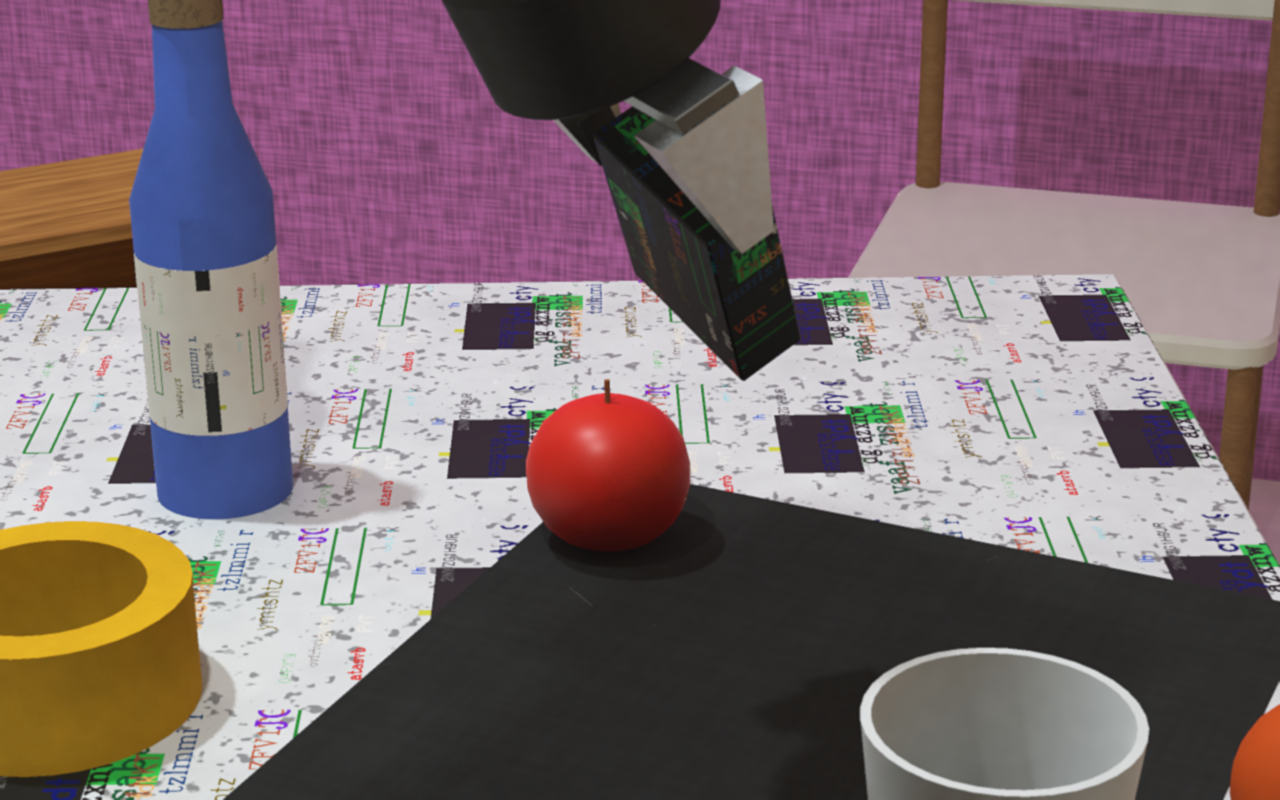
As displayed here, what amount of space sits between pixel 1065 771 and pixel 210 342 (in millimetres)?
451

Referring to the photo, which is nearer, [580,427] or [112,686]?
[112,686]

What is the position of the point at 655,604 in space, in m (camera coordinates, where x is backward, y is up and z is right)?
(-0.989, -0.083, 0.006)

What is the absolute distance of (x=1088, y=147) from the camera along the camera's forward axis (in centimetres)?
305.3

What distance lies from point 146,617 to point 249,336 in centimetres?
18.7

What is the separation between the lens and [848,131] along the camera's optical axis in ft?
10.278

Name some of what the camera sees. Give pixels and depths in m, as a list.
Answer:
- bottle (208, 283): 1.020 m

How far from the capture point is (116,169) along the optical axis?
1903 millimetres

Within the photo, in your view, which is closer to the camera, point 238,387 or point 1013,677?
point 1013,677

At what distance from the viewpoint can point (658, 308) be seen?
4.231 feet

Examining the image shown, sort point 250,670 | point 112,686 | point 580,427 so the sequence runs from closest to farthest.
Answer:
1. point 112,686
2. point 250,670
3. point 580,427

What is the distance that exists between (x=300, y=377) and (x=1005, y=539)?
370 millimetres

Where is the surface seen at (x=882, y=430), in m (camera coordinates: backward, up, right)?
(-1.145, -0.014, 0.113)

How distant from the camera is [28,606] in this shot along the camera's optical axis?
37.27 inches

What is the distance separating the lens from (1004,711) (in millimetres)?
733

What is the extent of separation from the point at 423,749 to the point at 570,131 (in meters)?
0.230

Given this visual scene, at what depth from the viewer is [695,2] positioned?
2.496 feet

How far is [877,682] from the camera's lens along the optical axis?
71.3cm
